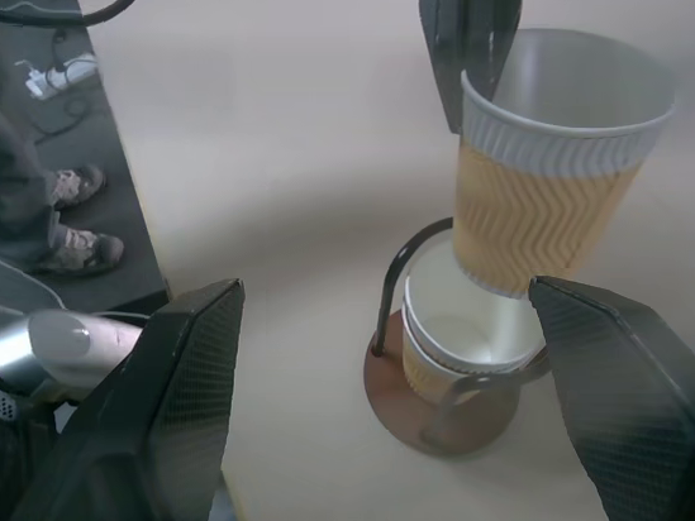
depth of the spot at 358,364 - 13.7in
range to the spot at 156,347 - 2.7in
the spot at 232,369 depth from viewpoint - 3.7in
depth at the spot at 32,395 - 17.6in
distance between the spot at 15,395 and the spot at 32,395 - 1.3in
